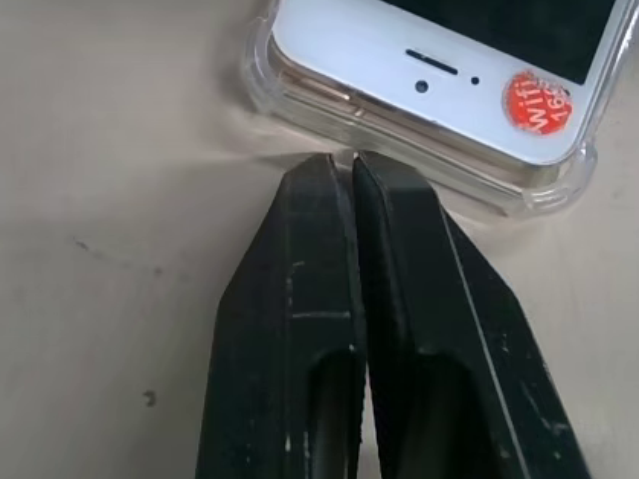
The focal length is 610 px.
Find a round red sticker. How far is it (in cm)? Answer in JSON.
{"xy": [540, 104], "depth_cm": 9.9}
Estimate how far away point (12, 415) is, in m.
0.091
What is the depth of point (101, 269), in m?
0.097
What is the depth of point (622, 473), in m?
0.092
